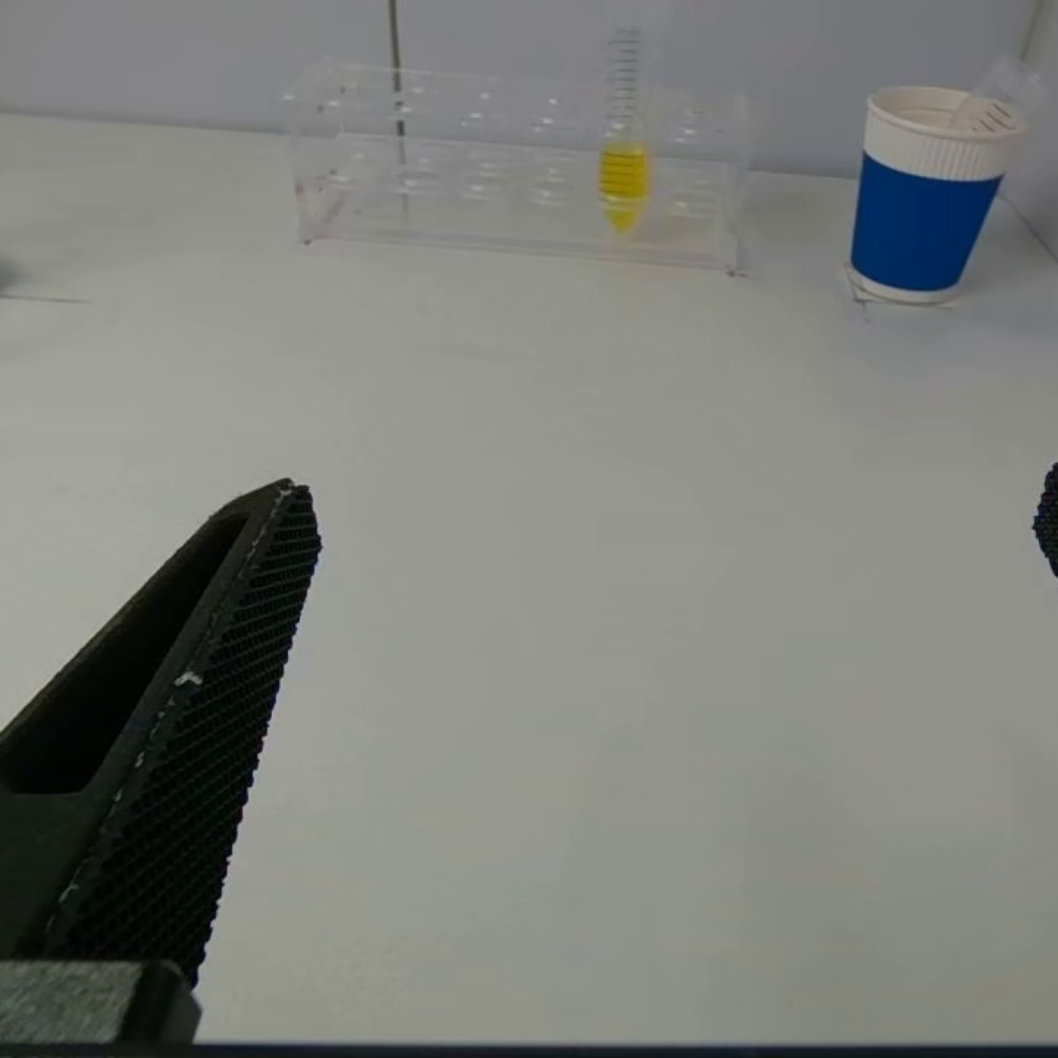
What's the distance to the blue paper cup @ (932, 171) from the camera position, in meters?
0.451 meters

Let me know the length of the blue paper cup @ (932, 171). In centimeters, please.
11.1 centimeters

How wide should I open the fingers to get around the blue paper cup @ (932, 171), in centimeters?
6.3 centimeters

